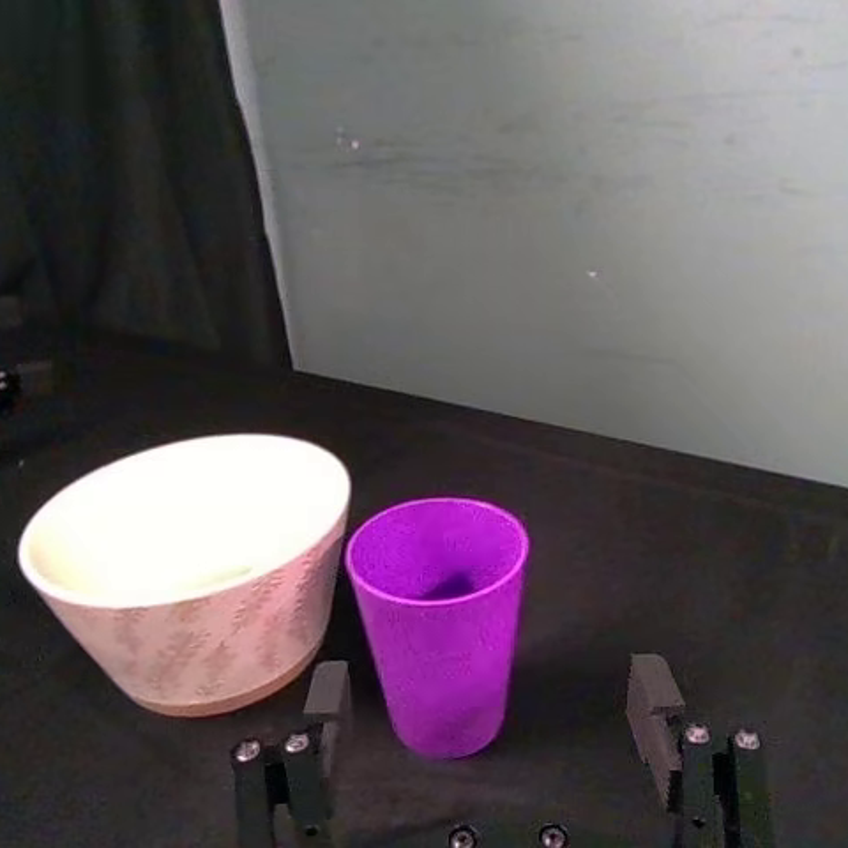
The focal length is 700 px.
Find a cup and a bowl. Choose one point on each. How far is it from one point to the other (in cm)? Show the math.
Cup: at (439, 645), depth ≈ 22.7 cm
Bowl: at (212, 619), depth ≈ 24.2 cm
Offset across the image ≈ 7.9 cm
Depth offset = 24.2 - 22.7 = 1.5 cm
Total distance = √(offset across the image² + depth offset²) = √(7.9² + 1.5²) = 8.0 cm
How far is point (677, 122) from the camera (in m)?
0.660
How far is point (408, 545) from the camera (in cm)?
27.7
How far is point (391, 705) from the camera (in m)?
0.261
